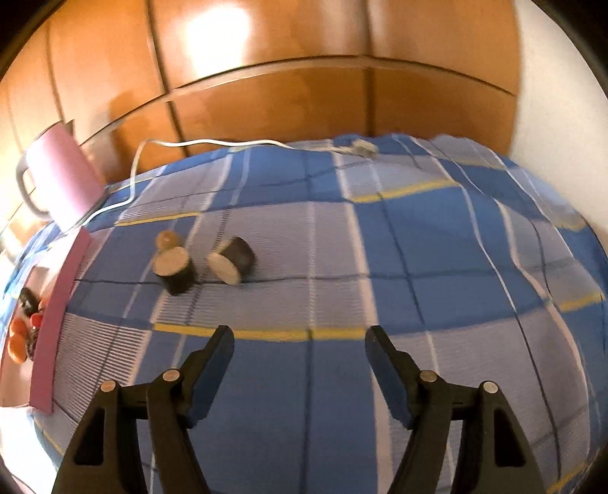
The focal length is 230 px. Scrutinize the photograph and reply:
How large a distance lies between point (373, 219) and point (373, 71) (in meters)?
0.321

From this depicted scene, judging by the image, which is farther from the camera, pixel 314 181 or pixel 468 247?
pixel 314 181

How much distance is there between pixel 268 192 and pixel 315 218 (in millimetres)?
82

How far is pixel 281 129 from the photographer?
397 millimetres

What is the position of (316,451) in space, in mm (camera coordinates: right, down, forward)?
(10, 99, 96)

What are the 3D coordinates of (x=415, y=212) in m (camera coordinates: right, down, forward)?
(0.120, -0.055, 0.215)

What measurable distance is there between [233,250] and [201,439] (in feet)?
0.439

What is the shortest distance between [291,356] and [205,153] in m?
0.413

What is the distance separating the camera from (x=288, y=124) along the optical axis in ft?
1.278

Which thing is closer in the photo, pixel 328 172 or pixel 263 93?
pixel 328 172

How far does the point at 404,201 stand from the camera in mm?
223

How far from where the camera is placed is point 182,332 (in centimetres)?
15.7

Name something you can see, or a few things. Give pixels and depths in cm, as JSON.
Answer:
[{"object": "desk", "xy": [417, 266], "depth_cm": 17.6}]

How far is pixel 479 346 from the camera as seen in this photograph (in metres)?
0.119

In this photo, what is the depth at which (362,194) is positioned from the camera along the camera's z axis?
0.247m

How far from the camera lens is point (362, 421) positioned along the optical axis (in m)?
0.105

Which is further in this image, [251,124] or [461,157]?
[251,124]

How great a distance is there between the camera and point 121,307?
0.178 meters
